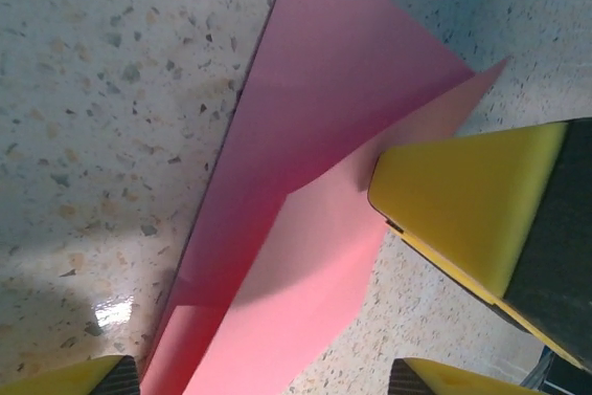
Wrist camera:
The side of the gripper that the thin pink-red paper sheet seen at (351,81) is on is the right.
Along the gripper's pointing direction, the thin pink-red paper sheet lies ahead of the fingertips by 66 millimeters.
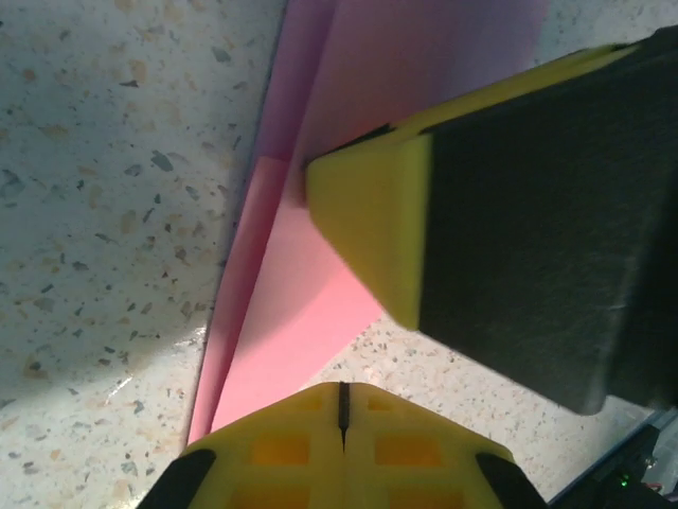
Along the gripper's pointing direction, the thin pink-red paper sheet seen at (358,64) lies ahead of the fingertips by 52 millimeters.
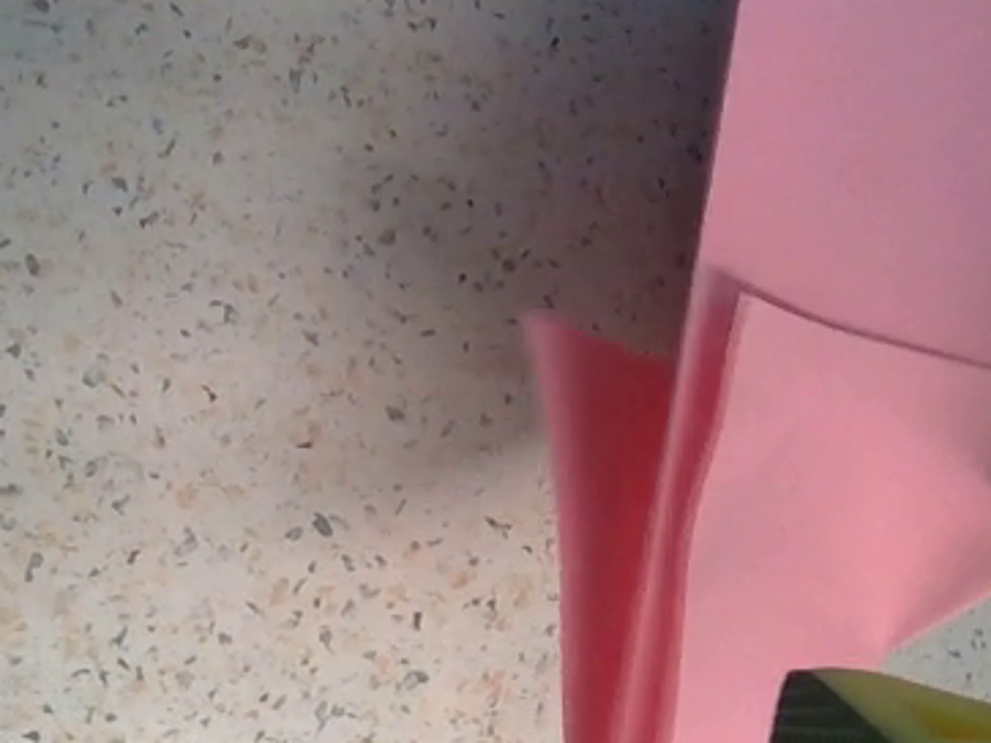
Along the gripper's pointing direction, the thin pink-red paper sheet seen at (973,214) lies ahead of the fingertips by 96 millimeters.
